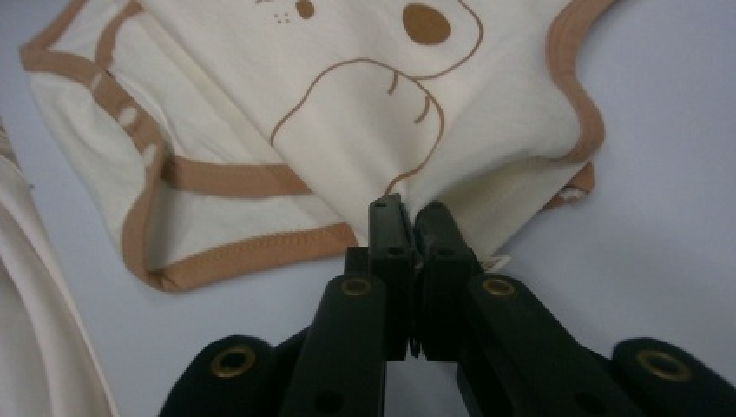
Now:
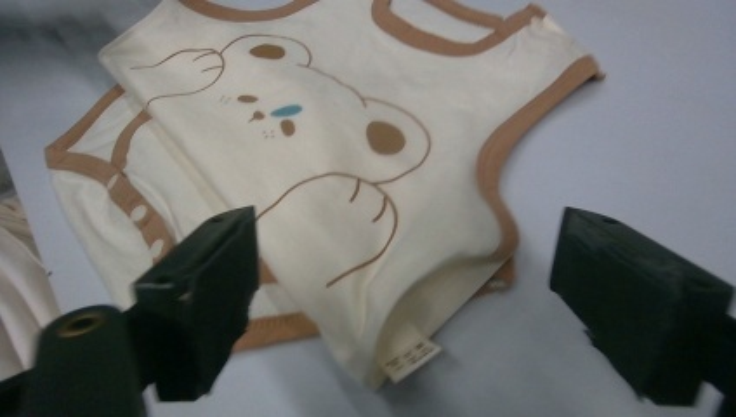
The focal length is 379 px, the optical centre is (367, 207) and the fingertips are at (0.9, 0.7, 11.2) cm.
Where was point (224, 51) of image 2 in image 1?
out of view
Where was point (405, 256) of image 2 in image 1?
[458, 158]
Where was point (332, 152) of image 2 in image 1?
[362, 35]
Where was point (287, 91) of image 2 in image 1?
out of view
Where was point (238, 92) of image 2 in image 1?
out of view
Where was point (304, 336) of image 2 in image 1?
[327, 255]
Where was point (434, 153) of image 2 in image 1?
[488, 41]
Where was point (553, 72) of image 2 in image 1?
out of view
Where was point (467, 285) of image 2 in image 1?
[538, 194]
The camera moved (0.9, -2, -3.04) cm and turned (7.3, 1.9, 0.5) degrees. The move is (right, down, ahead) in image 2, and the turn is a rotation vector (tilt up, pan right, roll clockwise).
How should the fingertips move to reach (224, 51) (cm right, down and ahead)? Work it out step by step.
Match in image 1: out of view, so can't triangulate
Estimated depth ≈ 24.8 cm
Right of the camera = (x - centre x) × depth / focal length = (224 - 367) × 24.8 / 379 = -9.4 cm
Down from the camera = (y - centre y) × depth / focal length = (51 - 207) × 24.8 / 379 = -10.2 cm
From the fingertips = (right, down, depth) - fingertips = (-9.4, -10.2, 24.8) - (0.9, 0.7, 11.2) = (-10.3, -10.9, 13.6) cm
Between the fingers? no
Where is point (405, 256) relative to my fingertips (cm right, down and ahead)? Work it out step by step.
Match in image 1: (458, 158)
Lens distortion: small
Without the rotation = (458, 158) rotated by (-7.3, -1.9, -0.5) degrees = (444, 206)
Disparity in y = 206 - 256 = -50 px
Pixels from centre = 206 - 207 = -1 px
Depth = (focal length × move down - pixels from centre × move ahead) / disparity = (379 × (-2) - (-1) × (-3.04)) / (-50) = (-758 - 3.04) / (-50) = -761.04 / (-50) = 15.2 cm
Right of the camera = (x - centre x) × depth / focal length = (405 - 367) × 15.2 / 379 = 1.5 cm
Down from the camera = (y - centre y) × depth / focal length = (256 - 207) × 15.2 / 379 = 2.0 cm
From the fingertips = (right, down, depth) - fingertips = (1.5, 2.0, 15.2) - (0.9, 0.7, 11.2) = (0.6, 1.3, 4.0) cm
Between the fingers? no
